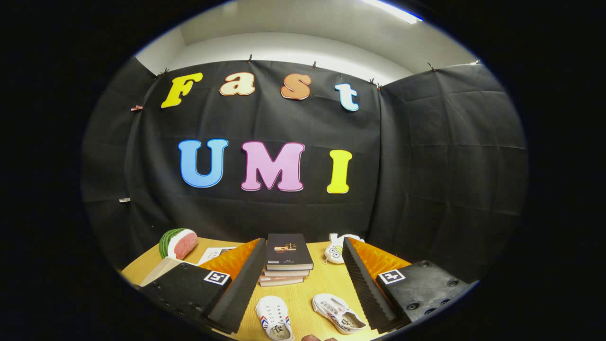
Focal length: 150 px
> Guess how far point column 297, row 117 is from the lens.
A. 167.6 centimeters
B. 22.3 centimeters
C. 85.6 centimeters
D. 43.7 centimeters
C.
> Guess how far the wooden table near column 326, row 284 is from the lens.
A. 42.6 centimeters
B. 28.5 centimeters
A.
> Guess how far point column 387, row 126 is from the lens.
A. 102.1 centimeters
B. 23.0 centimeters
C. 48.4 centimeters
A.
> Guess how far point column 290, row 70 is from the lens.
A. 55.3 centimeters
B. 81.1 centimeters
B.
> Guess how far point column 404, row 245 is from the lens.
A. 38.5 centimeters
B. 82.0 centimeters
B.
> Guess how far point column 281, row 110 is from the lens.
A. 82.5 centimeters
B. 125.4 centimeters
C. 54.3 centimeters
A.
